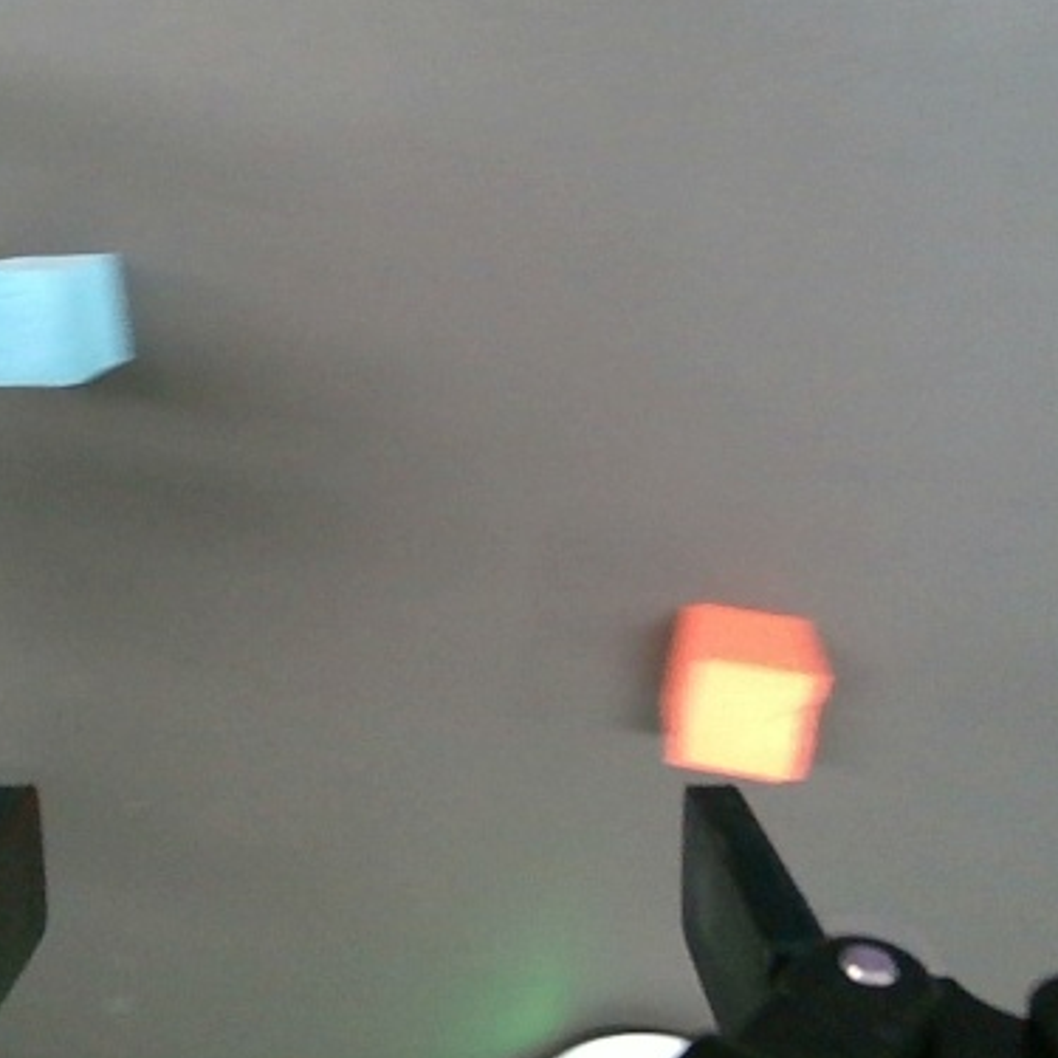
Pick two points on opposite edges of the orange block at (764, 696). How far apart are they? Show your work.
True span ≈ 7.6 cm
Opposite edges: (667, 681), (821, 705)
Apparent span = sqrt((821 - 667)^2 + (705 - 681)^2) = 156 px
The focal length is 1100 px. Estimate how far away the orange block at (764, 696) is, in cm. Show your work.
Depth = focal length * true span / apparent span = 1100 * 7.6 / 156 = 53.6 cm
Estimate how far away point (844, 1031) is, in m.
0.096
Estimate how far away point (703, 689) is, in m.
0.549
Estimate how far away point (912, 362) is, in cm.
54.0
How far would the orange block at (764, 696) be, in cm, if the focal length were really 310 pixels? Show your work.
Depth = focal length * true span / apparent span = 310 * 7.6 / 156 = 15.1 cm
